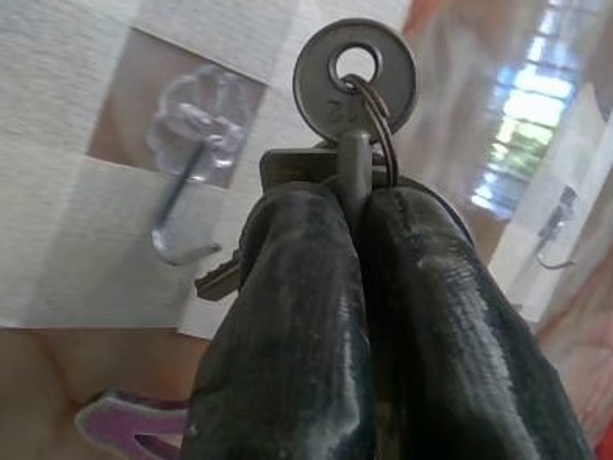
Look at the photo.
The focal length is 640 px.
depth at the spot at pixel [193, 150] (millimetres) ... 123
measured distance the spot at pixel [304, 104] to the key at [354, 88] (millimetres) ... 11
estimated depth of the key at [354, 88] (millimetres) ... 124
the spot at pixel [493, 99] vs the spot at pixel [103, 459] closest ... spot at pixel [103, 459]
